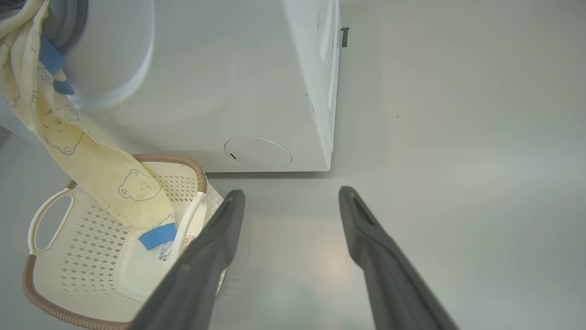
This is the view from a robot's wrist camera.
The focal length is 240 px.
| depth at point (92, 96) | 0.313 metres |
| camera-to-point (475, 139) distance | 0.371 metres |
| depth to the basket at (90, 267) | 0.395 metres |
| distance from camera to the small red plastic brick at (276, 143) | not in this picture |
| grey floor (x, y) | (466, 136) |
